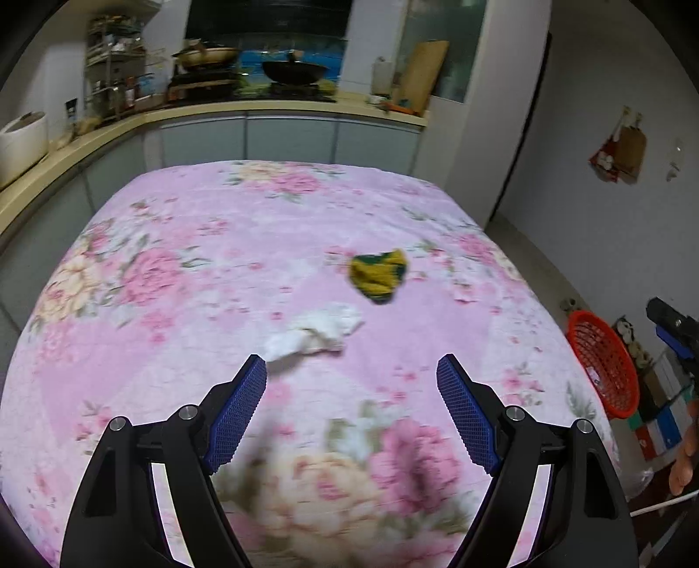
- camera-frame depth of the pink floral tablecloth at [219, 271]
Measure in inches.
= 9.7
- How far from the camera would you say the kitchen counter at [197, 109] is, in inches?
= 28.6
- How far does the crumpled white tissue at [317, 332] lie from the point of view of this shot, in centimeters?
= 21.6
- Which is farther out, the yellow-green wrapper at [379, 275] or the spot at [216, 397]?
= yellow-green wrapper at [379, 275]
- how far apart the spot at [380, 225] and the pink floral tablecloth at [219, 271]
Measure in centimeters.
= 21.3
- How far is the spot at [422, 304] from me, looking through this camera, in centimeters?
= 26.0
